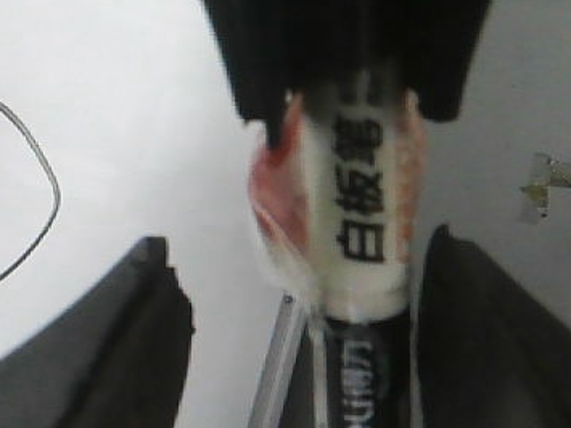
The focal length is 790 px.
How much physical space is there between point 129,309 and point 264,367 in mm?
327

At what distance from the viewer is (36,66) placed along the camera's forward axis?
336mm

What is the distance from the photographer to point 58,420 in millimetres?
83

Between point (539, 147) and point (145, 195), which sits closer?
point (145, 195)

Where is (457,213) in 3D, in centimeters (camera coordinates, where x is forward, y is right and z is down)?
(124.6, 27.1, -0.1)

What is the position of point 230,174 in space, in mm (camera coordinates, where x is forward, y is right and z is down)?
(407, -28, -20)

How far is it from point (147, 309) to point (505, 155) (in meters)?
1.203

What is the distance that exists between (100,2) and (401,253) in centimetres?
26.9

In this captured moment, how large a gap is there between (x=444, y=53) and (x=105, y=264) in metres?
0.283

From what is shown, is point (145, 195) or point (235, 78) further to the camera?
point (145, 195)

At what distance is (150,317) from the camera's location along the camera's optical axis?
0.115 metres

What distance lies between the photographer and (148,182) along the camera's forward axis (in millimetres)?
375

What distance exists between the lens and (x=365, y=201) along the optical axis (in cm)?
11.7

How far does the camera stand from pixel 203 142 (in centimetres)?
39.4

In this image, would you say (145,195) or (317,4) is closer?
(317,4)

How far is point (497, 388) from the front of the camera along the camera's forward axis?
0.095 meters

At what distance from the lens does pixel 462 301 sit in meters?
0.109

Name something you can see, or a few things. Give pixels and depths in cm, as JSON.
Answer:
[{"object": "black-and-white marker", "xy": [362, 229], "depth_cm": 11.9}]
